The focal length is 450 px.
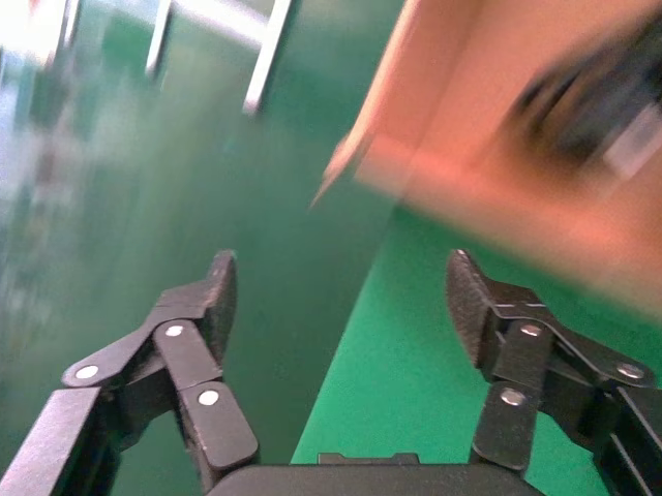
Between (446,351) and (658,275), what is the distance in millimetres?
123

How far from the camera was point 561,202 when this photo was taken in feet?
0.809

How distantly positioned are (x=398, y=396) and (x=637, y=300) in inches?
6.23

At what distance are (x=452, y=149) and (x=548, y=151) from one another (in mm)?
58

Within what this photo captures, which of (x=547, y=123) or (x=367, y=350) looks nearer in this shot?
(x=547, y=123)

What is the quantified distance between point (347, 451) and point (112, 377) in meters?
0.287

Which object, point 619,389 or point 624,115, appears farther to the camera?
point 624,115

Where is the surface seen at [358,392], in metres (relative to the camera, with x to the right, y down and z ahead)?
(0.020, 0.109, 0.340)

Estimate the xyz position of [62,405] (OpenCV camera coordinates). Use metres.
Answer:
(-0.054, 0.032, 0.088)

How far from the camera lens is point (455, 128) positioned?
28.3 cm

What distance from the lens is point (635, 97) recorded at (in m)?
0.212

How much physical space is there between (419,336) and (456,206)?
90 mm

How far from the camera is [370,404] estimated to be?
33.2 centimetres

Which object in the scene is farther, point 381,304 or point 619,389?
point 381,304

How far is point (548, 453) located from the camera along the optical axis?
0.251m

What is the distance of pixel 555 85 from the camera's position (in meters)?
0.233

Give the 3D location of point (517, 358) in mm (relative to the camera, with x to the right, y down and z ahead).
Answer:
(43, 26, 105)

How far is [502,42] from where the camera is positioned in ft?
0.866

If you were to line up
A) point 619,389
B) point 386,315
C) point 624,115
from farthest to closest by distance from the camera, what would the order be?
point 386,315
point 624,115
point 619,389

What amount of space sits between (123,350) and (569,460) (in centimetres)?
24.4

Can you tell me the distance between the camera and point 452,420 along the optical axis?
0.290 meters

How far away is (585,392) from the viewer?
0.105 meters

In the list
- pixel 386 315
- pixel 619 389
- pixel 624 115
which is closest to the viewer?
pixel 619 389
